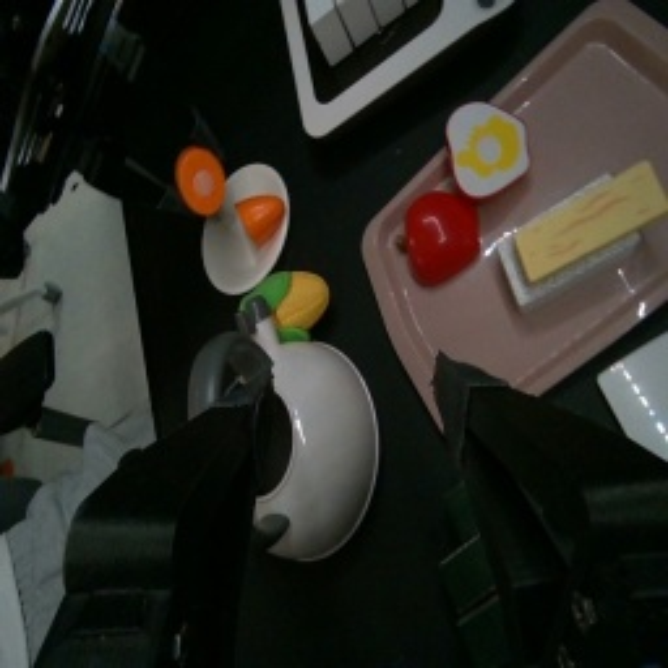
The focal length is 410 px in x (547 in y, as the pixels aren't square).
Q1. If the yellow block at pixel (588, 223) were slid sideways to the farther side edge of the photo, which edge would it reach, right or left?
A1. left

Q2. After turning the image 90 degrees counterclockwise, is the tomato at pixel (442, 236) above or below the carrot?
A2. above

Q3. If a portrait-mode effect kept the foreground crisp and blurred the background, which of the yellow block at pixel (588, 223) or the carrot would end up blurrier?
A3. the carrot

Q4. Turn this picture upside down. Is the carrot then on the right or left of the egg at pixel (484, 144)?
A4. right

Q5. When passing the yellow block at pixel (588, 223) over to the tomato at pixel (442, 236), does the object travel leftward in the photo?
A5. yes

Q6. If the two were slid sideways, each keeping its distance from the camera, until they overlapped in the picture, which of the carrot or the yellow block at pixel (588, 223) would be partly hidden?
A6. the carrot

